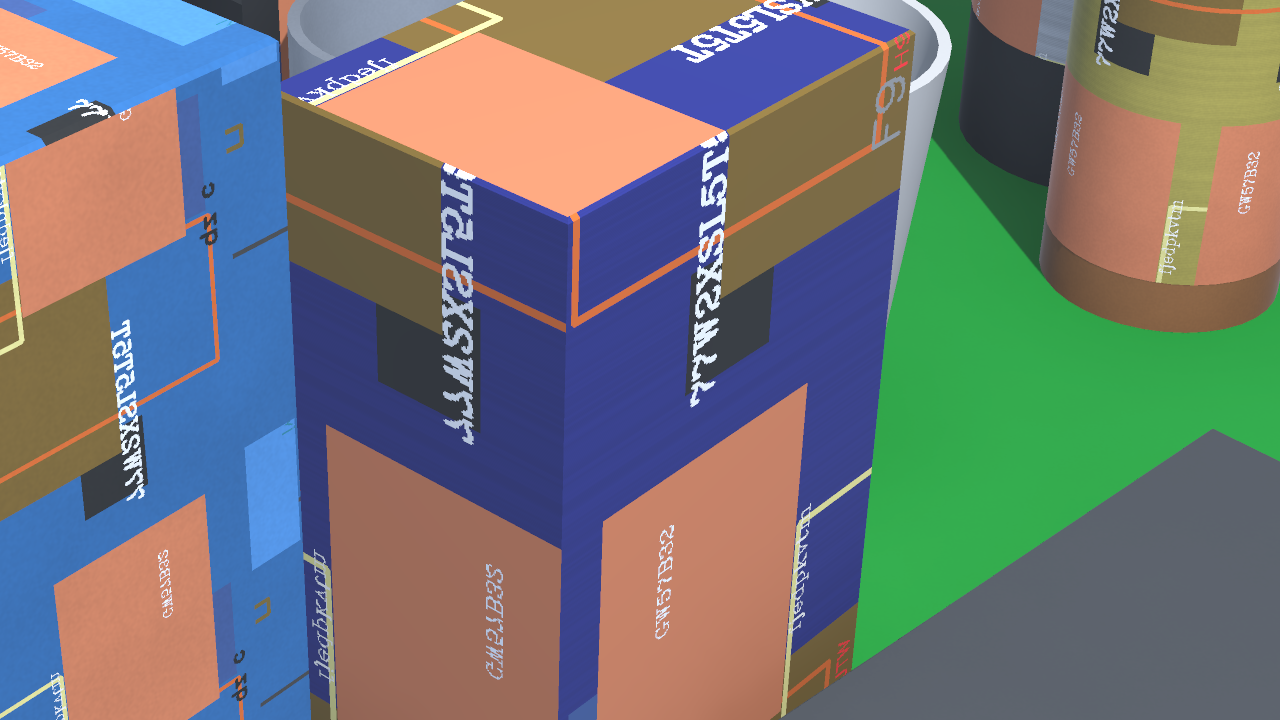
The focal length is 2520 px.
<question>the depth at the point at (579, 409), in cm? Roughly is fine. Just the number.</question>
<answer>43</answer>
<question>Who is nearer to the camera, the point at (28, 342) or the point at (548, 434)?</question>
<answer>point at (28, 342)</answer>
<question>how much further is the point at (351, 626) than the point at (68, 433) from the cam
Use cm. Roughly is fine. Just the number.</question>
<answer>17</answer>
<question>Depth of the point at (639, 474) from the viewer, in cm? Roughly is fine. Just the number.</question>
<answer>45</answer>
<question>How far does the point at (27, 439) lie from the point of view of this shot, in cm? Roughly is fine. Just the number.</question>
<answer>32</answer>
